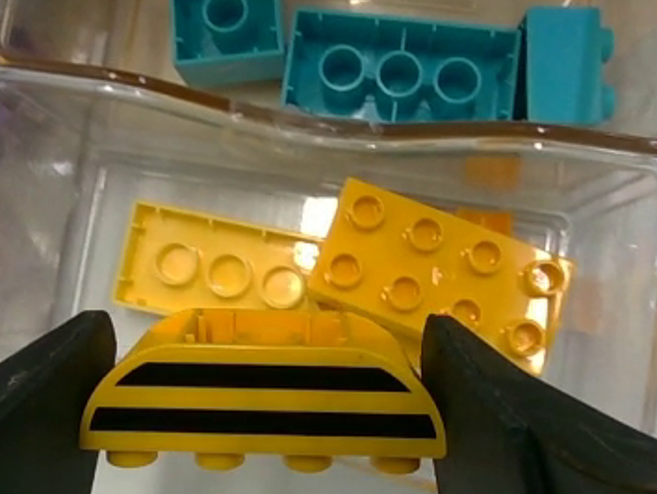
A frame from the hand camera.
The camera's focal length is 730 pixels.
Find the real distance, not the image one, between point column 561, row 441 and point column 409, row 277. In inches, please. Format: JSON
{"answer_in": 4.1}

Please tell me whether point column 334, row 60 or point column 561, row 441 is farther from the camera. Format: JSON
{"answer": "point column 334, row 60"}

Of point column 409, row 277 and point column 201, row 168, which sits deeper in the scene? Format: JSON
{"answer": "point column 201, row 168"}

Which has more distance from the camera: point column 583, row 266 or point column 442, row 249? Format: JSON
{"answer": "point column 583, row 266"}

